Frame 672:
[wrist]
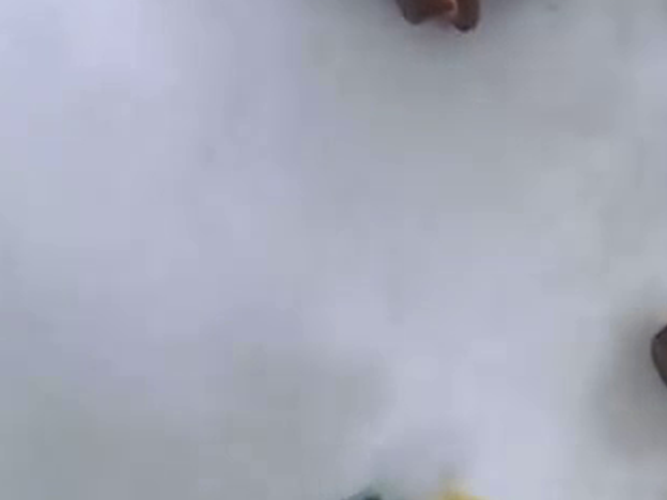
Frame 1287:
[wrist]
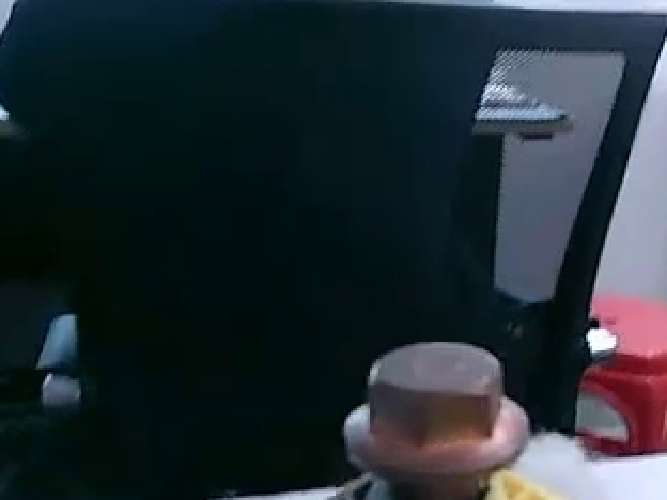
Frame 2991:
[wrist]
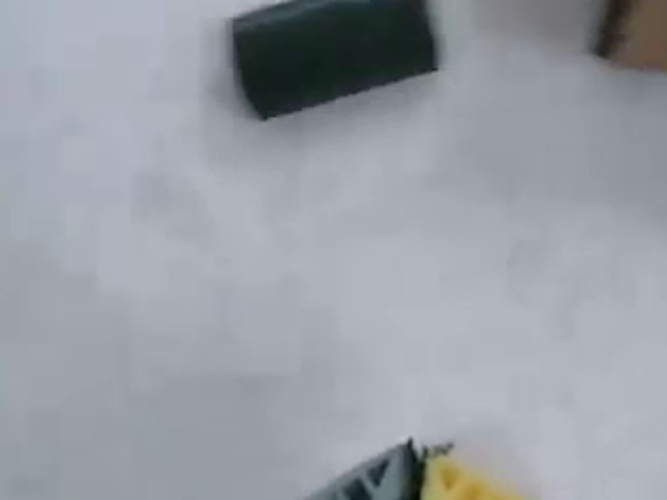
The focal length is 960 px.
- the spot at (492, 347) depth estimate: 16.5 cm.
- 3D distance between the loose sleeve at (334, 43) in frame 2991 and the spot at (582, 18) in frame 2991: 4.5 cm.
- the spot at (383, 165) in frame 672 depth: 15.4 cm.
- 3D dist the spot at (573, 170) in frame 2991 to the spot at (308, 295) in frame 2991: 5.2 cm.
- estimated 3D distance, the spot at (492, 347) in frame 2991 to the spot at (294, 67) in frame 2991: 5.7 cm.
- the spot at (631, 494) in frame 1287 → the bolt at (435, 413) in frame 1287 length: 40.1 cm.
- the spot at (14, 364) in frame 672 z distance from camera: 15.7 cm.
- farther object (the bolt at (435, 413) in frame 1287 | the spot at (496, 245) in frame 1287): The spot at (496, 245) in frame 1287.
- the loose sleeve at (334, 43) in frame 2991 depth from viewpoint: 15.9 cm.
